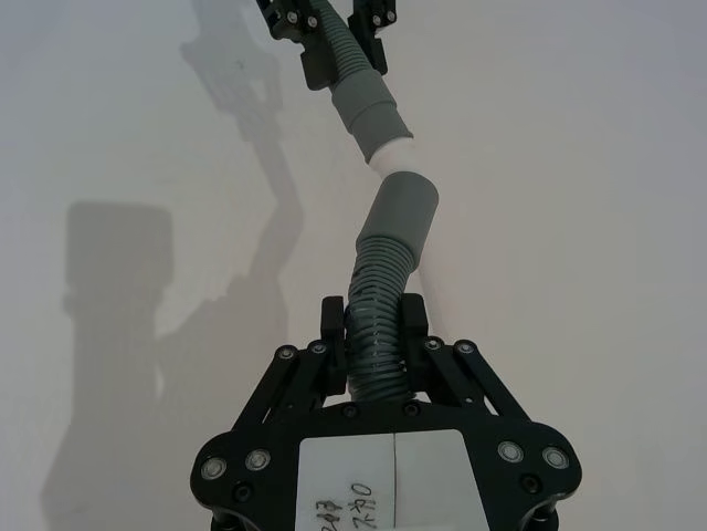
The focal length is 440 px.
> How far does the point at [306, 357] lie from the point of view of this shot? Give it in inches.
Maybe 5.9in.
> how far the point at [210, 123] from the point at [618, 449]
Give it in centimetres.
44.1cm or so.
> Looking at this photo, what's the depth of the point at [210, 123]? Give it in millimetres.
Around 301mm.
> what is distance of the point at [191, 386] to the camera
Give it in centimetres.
24.2cm, roughly.
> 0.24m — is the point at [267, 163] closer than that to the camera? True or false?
False
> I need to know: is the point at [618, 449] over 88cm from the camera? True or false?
False
